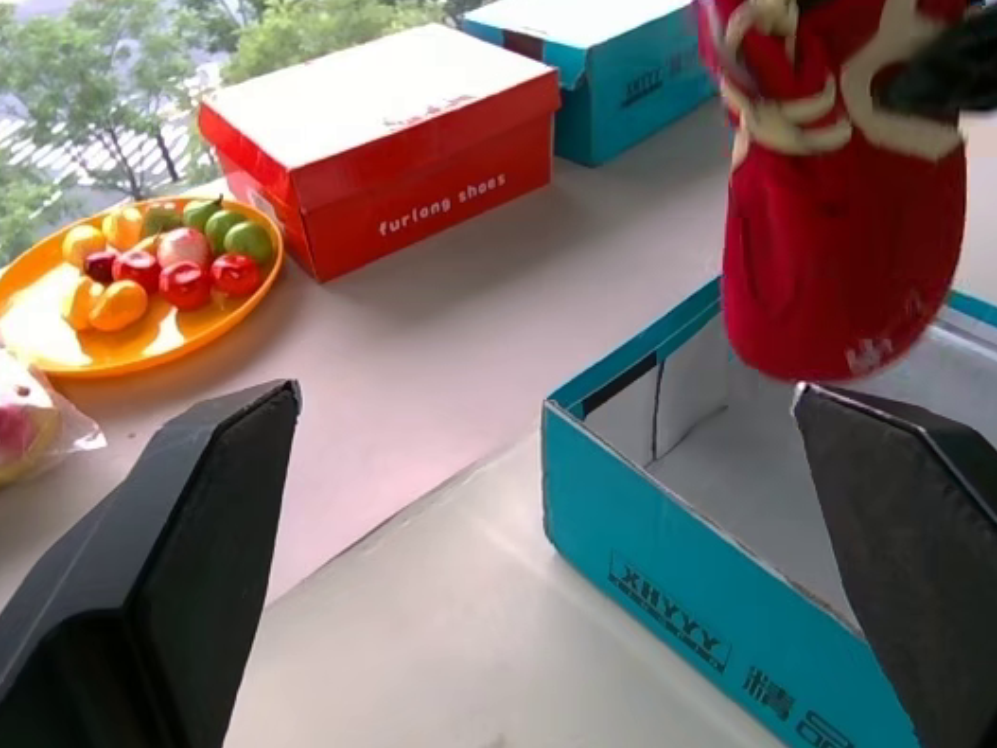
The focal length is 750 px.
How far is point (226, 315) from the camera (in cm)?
46.2
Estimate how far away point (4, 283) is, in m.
0.48
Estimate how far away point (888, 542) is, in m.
0.08
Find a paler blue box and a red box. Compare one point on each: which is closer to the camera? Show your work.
Paler blue box: pixel (610, 36), depth ≈ 50.9 cm
Red box: pixel (381, 142), depth ≈ 44.5 cm
Comparison: 44.5 < 50.9
Closer: red box
